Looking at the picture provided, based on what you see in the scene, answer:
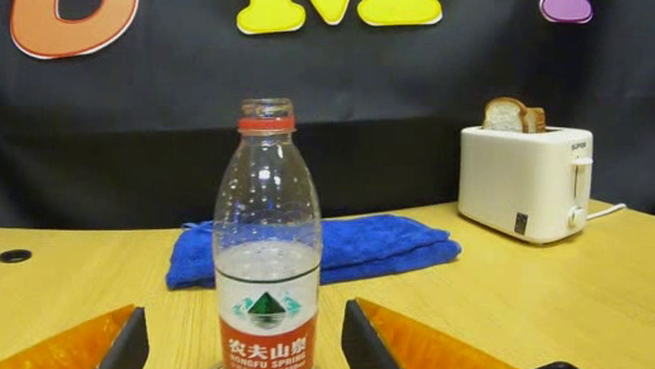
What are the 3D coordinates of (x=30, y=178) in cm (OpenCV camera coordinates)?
(-49.9, 0.0, 54.8)

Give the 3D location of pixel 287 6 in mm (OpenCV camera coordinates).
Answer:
(-53, -306, 556)

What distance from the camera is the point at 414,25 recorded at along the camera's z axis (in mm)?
598

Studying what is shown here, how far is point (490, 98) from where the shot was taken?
65.0cm

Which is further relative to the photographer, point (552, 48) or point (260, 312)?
point (552, 48)

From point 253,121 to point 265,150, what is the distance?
18mm

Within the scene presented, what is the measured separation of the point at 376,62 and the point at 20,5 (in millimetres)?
636

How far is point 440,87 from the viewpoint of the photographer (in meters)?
0.623

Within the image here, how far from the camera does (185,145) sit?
0.579 metres

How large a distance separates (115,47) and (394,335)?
0.614 meters

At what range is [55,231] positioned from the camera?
55.4 cm

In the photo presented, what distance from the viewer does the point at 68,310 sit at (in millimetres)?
317

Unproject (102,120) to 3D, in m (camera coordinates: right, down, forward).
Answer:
(-0.347, -0.109, 0.544)

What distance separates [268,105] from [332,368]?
213 millimetres

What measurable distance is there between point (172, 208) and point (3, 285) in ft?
1.024

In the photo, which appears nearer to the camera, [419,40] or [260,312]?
[260,312]

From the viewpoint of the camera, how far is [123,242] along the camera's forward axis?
1.741ft

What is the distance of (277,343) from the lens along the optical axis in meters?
0.207

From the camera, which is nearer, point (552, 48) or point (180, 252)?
point (180, 252)

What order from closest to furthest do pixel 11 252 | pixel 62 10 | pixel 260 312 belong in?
pixel 260 312
pixel 11 252
pixel 62 10

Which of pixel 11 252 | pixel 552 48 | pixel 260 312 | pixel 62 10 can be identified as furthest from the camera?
pixel 552 48

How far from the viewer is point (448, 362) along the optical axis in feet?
0.354

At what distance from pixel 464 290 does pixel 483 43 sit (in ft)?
1.562
